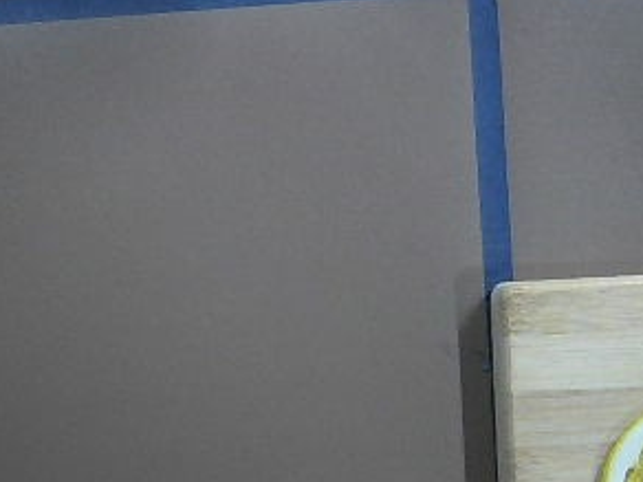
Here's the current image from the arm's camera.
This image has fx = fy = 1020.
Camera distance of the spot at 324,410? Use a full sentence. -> From the viewpoint of this photo, the spot at 324,410 is 34.9 centimeters away.
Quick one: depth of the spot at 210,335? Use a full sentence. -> The spot at 210,335 is at a depth of 34.9 centimeters.
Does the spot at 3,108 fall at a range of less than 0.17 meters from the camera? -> nope
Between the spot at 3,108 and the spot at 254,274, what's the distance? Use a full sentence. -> A string stretched from the spot at 3,108 to the spot at 254,274 would measure 10.4 centimeters.
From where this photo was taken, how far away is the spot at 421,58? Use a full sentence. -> The camera sees the spot at 421,58 at a depth of 35.8 centimeters.
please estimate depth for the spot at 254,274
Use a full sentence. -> The spot at 254,274 appears at a camera distance of 35.1 centimeters.
